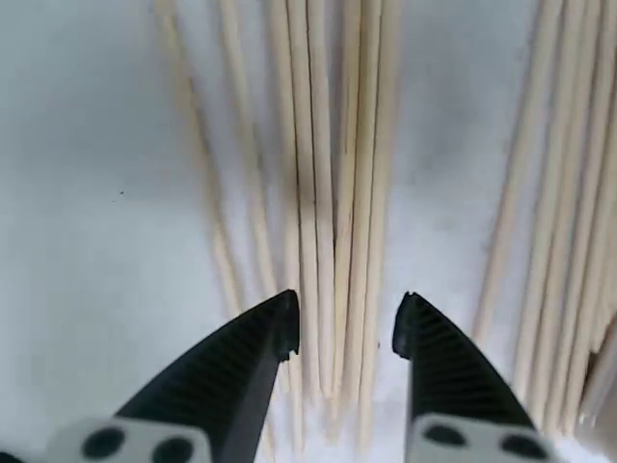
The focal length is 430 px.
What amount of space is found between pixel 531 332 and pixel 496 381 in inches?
3.96

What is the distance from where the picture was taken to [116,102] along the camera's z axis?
13.3 centimetres

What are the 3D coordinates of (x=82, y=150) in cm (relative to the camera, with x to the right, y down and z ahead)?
(-7.4, -2.5, 13.7)

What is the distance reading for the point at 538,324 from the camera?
0.589 ft

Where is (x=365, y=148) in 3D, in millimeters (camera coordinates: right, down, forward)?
(16, -28, 144)

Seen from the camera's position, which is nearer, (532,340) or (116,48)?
(116,48)

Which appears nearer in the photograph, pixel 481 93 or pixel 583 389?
pixel 481 93

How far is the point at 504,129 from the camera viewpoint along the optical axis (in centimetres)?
14.8

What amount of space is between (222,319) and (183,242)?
0.116 ft

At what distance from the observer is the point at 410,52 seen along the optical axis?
138mm

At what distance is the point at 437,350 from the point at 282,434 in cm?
11.3

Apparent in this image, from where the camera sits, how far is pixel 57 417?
6.80 inches

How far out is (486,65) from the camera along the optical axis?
0.141 metres

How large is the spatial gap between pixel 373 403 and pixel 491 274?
75 millimetres

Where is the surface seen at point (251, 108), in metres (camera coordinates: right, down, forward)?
(-0.021, -0.039, 0.137)

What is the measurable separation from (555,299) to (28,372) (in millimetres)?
208

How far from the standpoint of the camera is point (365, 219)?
152 mm

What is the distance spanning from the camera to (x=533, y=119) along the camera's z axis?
0.149m

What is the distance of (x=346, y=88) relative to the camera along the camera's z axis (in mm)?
139

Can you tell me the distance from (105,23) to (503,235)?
14.8cm
